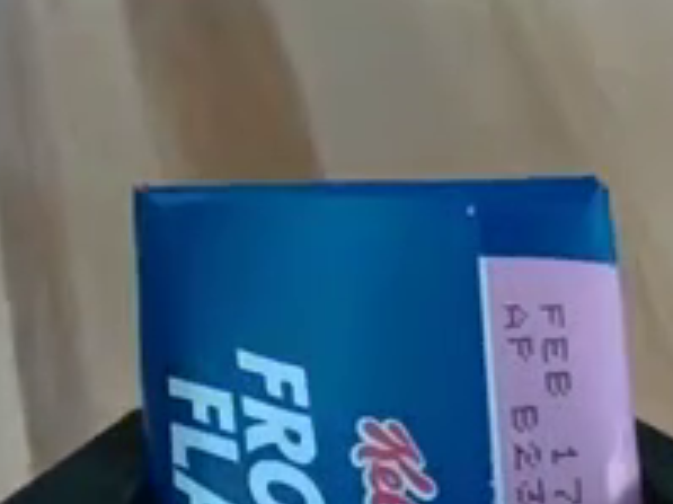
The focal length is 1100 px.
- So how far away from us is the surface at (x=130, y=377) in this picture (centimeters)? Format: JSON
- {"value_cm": 26.7}
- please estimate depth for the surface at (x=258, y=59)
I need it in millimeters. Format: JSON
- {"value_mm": 315}
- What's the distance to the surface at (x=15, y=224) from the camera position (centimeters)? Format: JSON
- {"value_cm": 28.2}
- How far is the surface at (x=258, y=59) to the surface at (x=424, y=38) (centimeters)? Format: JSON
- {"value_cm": 5.0}
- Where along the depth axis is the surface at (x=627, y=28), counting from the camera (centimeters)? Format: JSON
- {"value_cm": 33.7}
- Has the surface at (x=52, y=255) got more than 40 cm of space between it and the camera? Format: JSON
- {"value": false}
